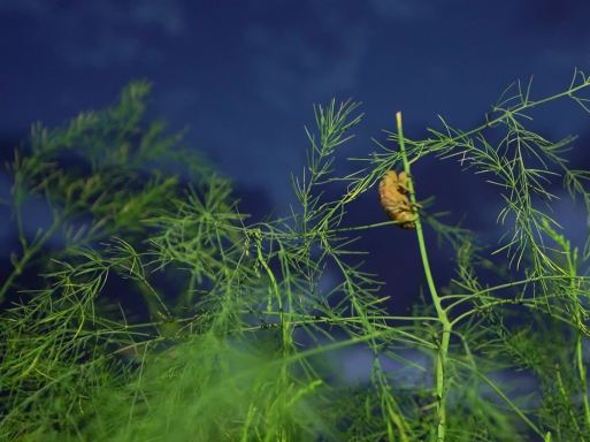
For the brown cicada shell at 397,199, the width is 0.5 in.
From the lens, the brown cicada shell at 397,199 is about 26.2 in away.
In the real world, the longest dimension of the brown cicada shell at 397,199 is about 1.1 in.
